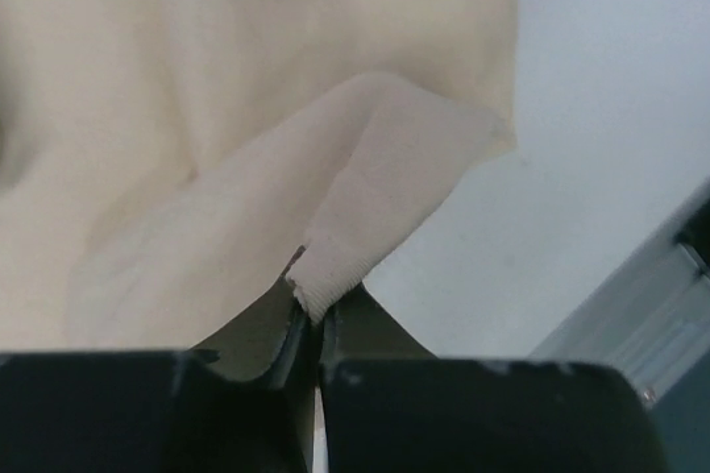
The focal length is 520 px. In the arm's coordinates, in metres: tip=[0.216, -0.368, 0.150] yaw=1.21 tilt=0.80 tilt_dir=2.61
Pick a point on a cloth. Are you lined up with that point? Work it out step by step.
Cloth: at (160, 20)
Spot straight below the gripper: (298, 206)
Error right in the picture ≈ -0.068 m
Error up in the picture ≈ 0.092 m
Picture right, in the arm's axes = (cos(yaw), sin(yaw)) = (cos(1.21), sin(1.21)) = (0.353, 0.936)
Picture up, in the arm's axes = (-sin(yaw), cos(yaw)) = (-0.936, 0.353)
Move = error right × picture right + error up × picture up = -0.068 × (0.353, 0.936) + 0.092 × (-0.936, 0.353) = (-0.110, -0.031) m
Goal = tip + move = (0.216, -0.368) + (-0.110, -0.031) = (0.106, -0.399) m
Distance to move = √((-0.110)² + (-0.031)²) = 0.114 m
Lined up (within 0.02 m)? 0.114 ≥ 0.02, so no
